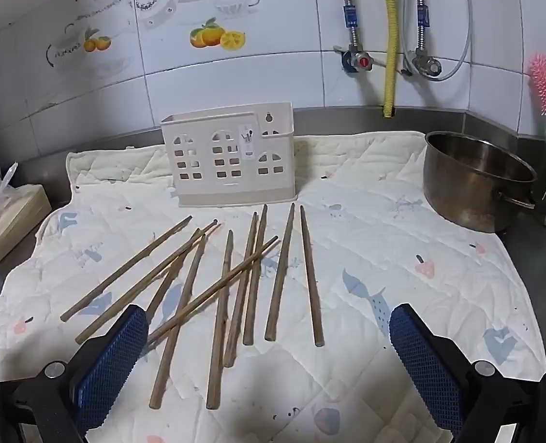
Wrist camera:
Is distance camera to the spot at pixel (249, 305) smaller than 210 mm?

No.

Hey, which is nearer the camera, the spot at pixel (95, 387) or the spot at pixel (431, 93)? Tell me briefly.

the spot at pixel (95, 387)

How far is the spot at pixel (95, 387) away from the spot at pixel (119, 193)? I need it in millimeters. Tell me briefly.

Just about 537 mm.

The spot at pixel (503, 195) is how far from the camera? I need it in millimeters. Tell me briefly.

It's 292 mm away.

How far away from the viewer does the spot at pixel (119, 193) sit? I need it in millimeters. Tell me briefly.

That's 524 mm.

